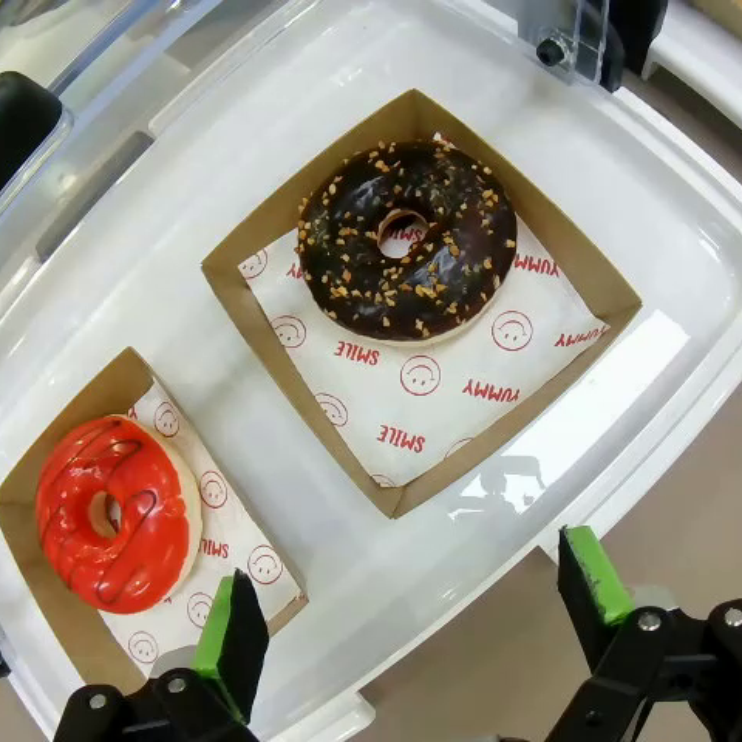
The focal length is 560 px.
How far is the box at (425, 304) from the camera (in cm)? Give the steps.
Real span ≈ 14.8 cm
Edges: (309, 164), (525, 424)
Span in the image = √((525 - 309)² + (424 - 164)²) = 338 px
Depth = focal length · real span / span in the image = 560 · 14.8 / 338 = 24.5 cm
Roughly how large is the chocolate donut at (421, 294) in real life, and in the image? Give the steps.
Real span ≈ 9.1 cm
Edges: (299, 241), (515, 241)
Span in the image = 515 - 299 = 216 px
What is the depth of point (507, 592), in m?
0.226
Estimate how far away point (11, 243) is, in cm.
28.6
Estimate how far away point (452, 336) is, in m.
0.235
